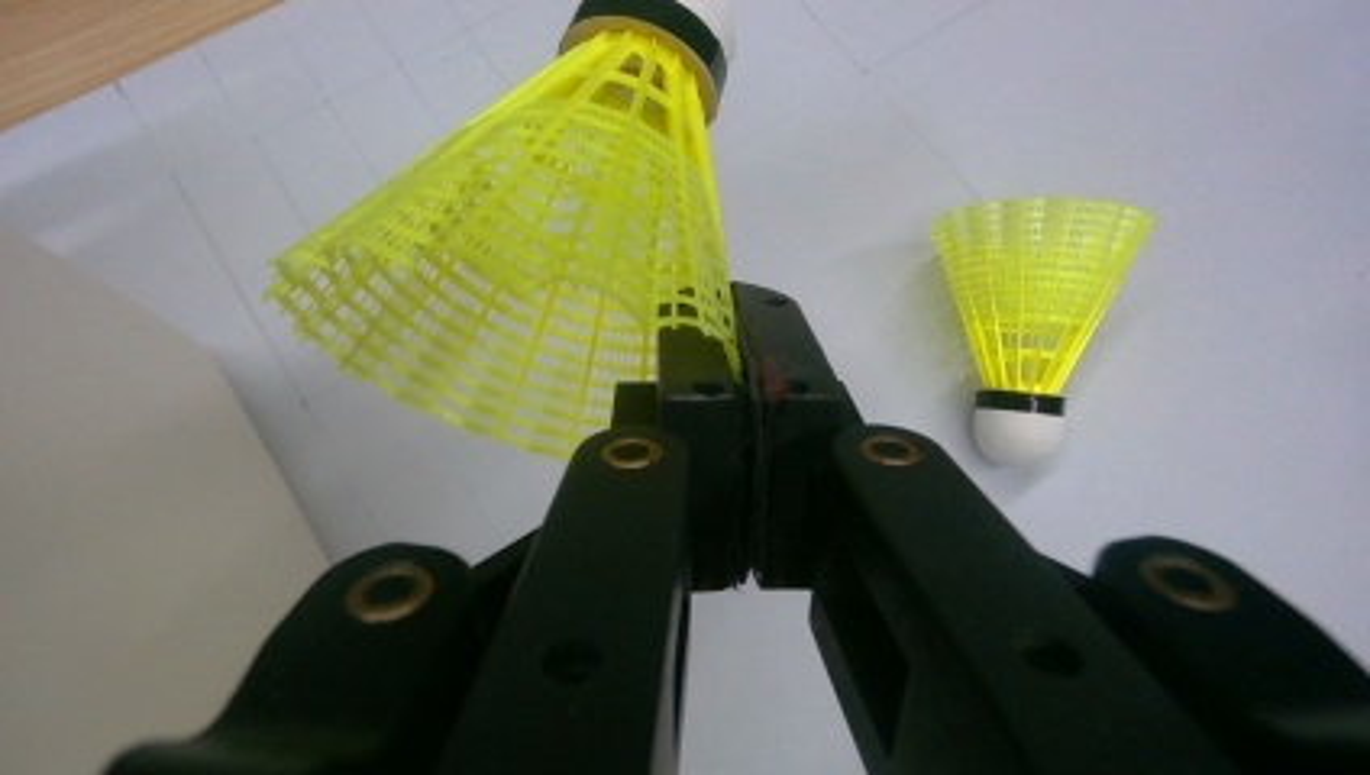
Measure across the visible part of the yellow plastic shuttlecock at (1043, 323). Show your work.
Actual span ≈ 7.9 cm
Edge pixels: (1043, 198), (1043, 460)
Span in the image = 460 - 198 = 262 px
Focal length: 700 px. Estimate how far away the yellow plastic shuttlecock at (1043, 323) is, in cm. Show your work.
Distance from the camera = focal length · actual span / span in the image = 700 · 7.9 / 262 = 21.1 cm
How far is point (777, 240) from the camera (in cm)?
25.6
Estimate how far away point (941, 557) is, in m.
0.063
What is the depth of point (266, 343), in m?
0.237
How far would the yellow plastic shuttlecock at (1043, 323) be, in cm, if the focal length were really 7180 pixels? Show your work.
Distance from the camera = focal length · actual span / span in the image = 7180 · 7.9 / 262 = 216.5 cm
